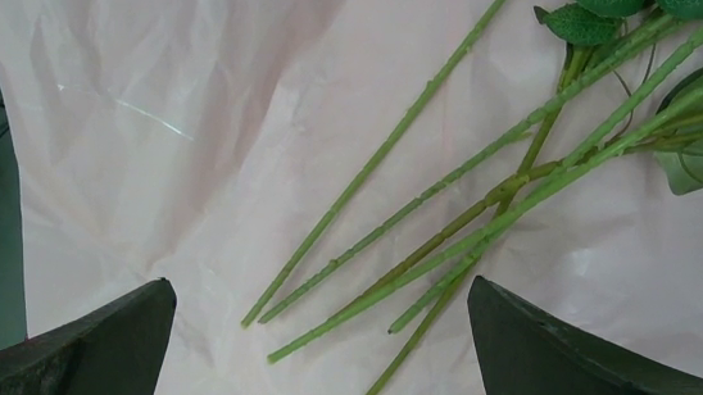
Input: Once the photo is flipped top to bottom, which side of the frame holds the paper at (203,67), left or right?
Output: left
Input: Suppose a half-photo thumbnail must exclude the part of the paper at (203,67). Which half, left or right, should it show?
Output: right
